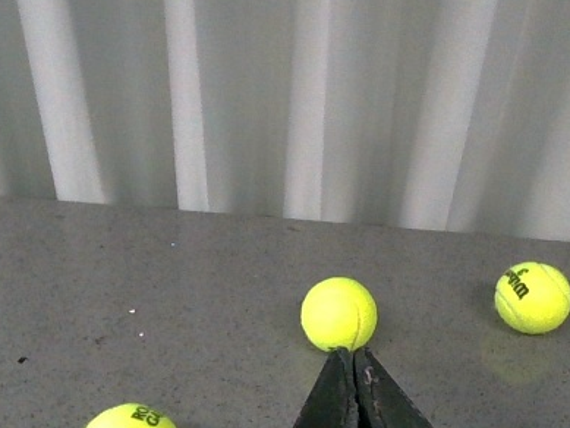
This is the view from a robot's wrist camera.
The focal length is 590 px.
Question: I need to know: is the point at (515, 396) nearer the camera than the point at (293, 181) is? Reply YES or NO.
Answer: YES

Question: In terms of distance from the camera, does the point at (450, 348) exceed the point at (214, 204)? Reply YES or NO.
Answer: NO

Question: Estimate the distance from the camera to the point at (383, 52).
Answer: ~65.4 cm

